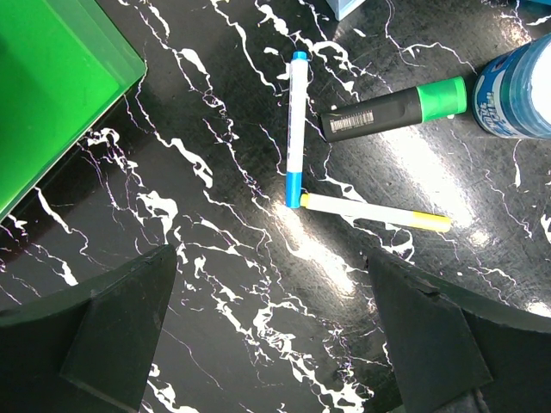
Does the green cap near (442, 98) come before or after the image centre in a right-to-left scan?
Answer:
before
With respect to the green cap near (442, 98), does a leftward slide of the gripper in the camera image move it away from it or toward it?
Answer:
away from it
